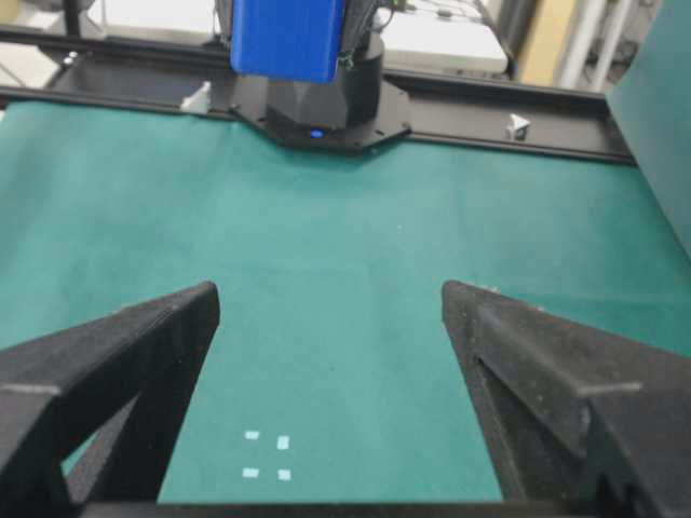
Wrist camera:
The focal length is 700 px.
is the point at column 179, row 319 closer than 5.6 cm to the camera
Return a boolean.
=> False
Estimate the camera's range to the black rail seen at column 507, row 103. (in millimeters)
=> 796 mm.
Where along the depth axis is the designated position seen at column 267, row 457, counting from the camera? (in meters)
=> 0.398 m.
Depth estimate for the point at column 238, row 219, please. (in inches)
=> 22.6 in.
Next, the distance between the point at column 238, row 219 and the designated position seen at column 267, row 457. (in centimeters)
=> 23.4 cm.
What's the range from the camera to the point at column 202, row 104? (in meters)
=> 0.696 m.
